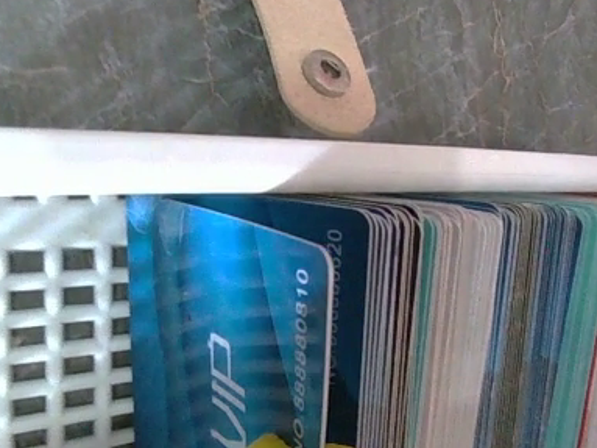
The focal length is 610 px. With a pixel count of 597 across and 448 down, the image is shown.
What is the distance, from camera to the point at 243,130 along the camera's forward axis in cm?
13.8

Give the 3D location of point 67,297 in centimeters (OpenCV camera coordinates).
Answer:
(-4.6, 1.5, 12.2)

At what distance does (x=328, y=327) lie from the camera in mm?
78

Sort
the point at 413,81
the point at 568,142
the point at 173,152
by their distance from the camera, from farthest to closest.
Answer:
the point at 568,142
the point at 413,81
the point at 173,152

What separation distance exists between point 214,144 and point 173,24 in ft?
0.153

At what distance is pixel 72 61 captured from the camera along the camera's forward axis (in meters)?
0.116

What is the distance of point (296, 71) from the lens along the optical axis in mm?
136

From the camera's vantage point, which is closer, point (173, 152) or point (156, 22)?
point (173, 152)

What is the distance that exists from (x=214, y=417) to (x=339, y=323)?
0.028m

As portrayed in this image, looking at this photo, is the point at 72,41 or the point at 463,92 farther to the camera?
the point at 463,92

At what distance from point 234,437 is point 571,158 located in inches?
3.73

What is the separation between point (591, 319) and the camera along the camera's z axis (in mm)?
133

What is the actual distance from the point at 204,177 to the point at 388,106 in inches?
3.16

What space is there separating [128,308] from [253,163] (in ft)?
0.170

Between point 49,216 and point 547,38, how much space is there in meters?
0.152

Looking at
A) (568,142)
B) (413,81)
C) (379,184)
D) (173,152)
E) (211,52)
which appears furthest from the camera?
(568,142)

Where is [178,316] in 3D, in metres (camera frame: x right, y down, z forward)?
(-0.021, 0.017, 0.109)

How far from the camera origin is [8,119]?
112mm

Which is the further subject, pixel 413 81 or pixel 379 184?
pixel 413 81

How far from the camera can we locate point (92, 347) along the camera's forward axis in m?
0.126

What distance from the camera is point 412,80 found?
0.160 m

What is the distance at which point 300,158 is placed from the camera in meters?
0.098

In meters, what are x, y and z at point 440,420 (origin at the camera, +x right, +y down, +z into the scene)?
(0.027, 0.037, 0.112)
